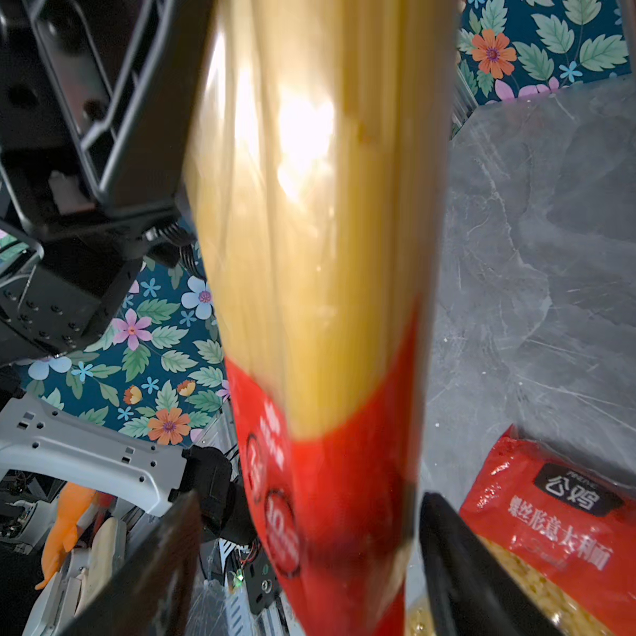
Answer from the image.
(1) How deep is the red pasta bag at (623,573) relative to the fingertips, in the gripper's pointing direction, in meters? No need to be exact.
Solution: 0.06 meters.
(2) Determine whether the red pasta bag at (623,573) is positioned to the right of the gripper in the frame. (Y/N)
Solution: Y.
